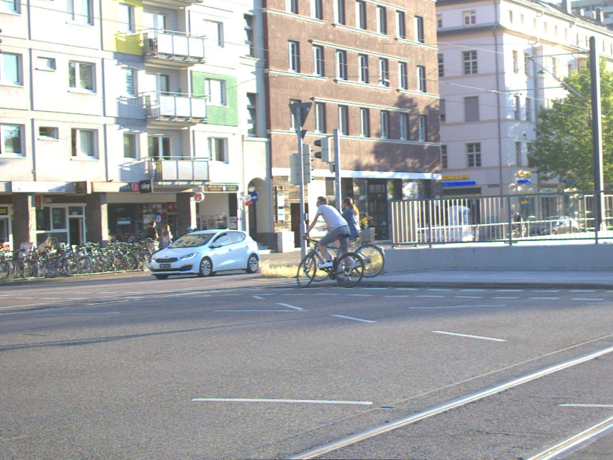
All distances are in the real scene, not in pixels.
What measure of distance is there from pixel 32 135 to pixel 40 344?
37718mm

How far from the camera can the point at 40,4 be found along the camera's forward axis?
52.4 meters

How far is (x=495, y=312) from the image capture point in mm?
18734

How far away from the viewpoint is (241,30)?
211ft

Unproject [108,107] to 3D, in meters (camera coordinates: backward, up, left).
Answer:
(-55.78, 5.16, 8.40)

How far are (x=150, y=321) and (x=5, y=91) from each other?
33965mm

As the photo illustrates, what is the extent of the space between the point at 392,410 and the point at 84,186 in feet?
149

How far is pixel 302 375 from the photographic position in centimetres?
1217

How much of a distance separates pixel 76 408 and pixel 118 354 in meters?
3.92

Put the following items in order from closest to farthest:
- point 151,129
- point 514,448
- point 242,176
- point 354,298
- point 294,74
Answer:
point 514,448 < point 354,298 < point 151,129 < point 242,176 < point 294,74

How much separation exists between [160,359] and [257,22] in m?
53.6

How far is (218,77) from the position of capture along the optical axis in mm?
62894

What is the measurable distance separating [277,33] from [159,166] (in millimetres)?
12521

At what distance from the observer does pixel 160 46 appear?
193 feet

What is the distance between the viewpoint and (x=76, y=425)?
9620mm

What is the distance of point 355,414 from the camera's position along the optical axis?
395 inches

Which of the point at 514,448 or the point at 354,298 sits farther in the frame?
the point at 354,298

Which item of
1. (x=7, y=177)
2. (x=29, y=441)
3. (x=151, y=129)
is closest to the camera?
(x=29, y=441)

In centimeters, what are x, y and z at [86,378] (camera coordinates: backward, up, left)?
(-1233, -138, 206)

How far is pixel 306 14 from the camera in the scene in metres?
69.6

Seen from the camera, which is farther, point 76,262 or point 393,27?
point 393,27

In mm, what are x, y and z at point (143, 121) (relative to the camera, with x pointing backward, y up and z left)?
(-57683, 4740, 7135)

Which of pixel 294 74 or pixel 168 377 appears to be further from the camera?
pixel 294 74
